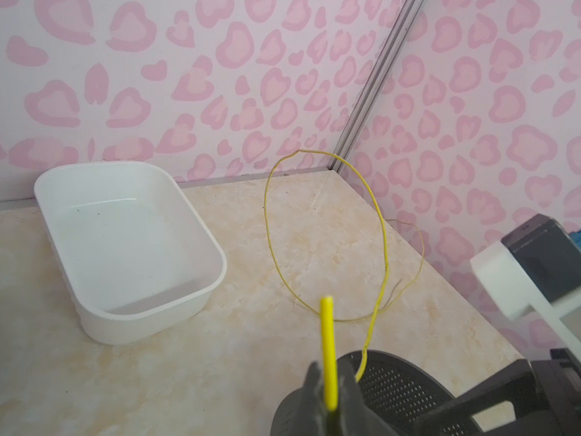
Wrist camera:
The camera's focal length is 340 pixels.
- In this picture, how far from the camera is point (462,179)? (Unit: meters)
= 0.73
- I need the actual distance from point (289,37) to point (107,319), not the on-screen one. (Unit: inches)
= 20
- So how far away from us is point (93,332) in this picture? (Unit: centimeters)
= 38
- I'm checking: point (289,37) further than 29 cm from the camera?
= yes
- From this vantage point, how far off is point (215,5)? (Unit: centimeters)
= 50
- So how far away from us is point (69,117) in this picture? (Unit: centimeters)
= 49
